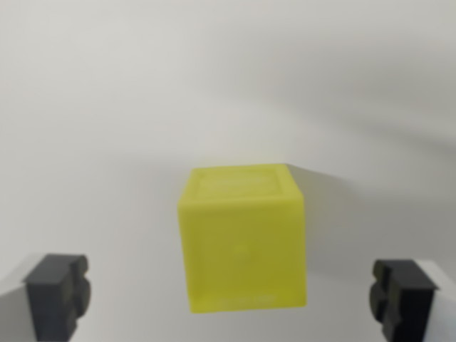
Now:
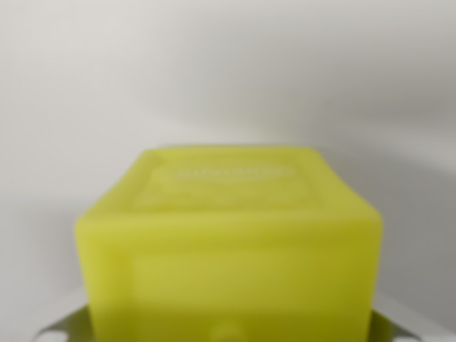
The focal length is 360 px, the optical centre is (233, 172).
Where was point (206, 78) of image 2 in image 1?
[222, 128]
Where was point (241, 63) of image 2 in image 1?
[243, 118]
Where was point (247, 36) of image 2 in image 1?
[245, 103]
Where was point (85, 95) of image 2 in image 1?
[152, 142]
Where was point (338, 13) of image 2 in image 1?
[297, 88]
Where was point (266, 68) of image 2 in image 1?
[257, 120]
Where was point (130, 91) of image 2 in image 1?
[178, 138]
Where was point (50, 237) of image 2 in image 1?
[130, 227]
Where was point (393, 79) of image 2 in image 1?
[333, 123]
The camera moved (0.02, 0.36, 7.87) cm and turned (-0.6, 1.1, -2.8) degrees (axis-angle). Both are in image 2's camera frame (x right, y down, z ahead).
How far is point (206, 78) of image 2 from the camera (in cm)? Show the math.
Match in image 1: (222, 128)
Lens distortion: small
With the camera's turn undone = (222, 128) rotated by (0.6, -1.1, 2.8) degrees = (217, 123)
Shift in y = 123 - 78 = 45 px
Pixels from centre = 123 - 172 = -49 px
Depth = (focal length · move down - pixels from centre · move ahead) / shift = (360 · 0.36 - (-49) · 7.87) / 45 = (129.6 - (-385.63)) / 45 = 515.23 / 45 = 11.4 cm
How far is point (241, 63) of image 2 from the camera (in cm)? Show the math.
Match in image 1: (243, 118)
Lens distortion: small
With the camera's turn undone = (243, 118) rotated by (0.6, -1.1, 2.8) degrees = (239, 115)
Shift in y = 115 - 63 = 52 px
Pixels from centre = 115 - 172 = -57 px
Depth = (focal length · move down - pixels from centre · move ahead) / shift = (360 · 0.36 - (-57) · 7.87) / 52 = (129.6 - (-448.59)) / 52 = 578.19 / 52 = 11.1 cm
